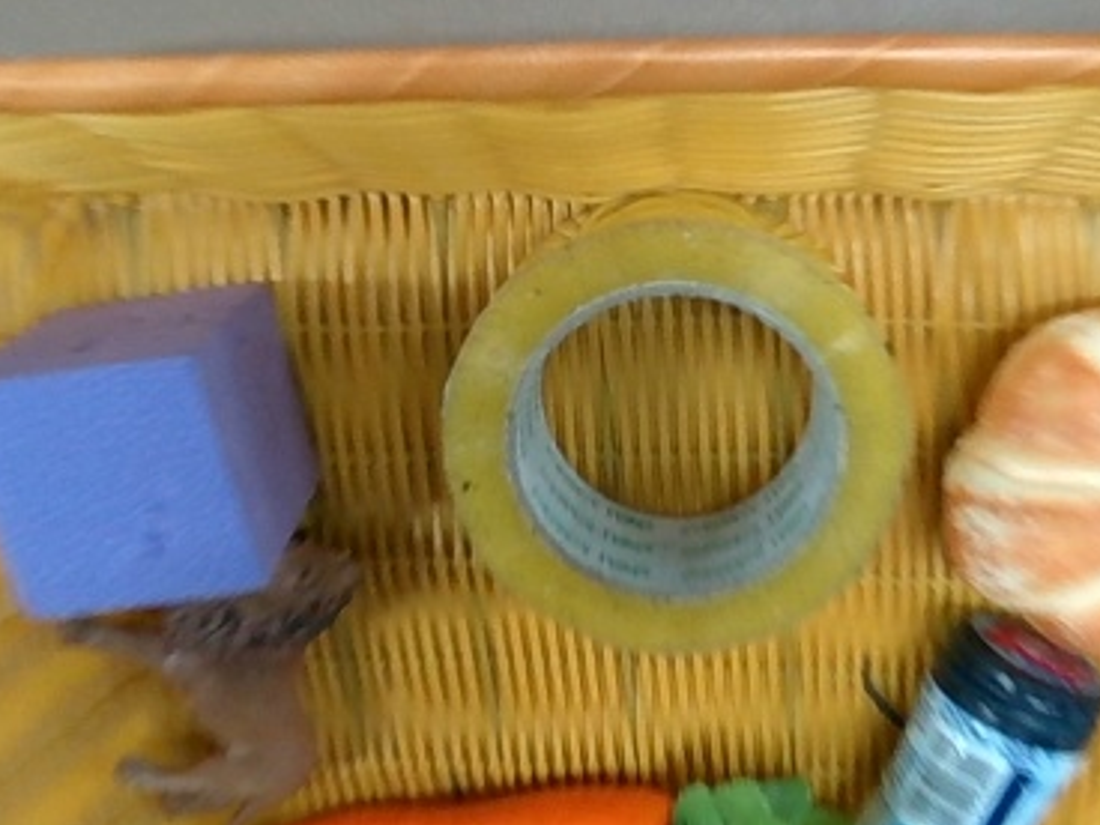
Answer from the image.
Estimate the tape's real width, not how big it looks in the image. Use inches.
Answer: 4.3
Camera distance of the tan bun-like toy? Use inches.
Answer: 11.3
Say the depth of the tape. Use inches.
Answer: 11.7
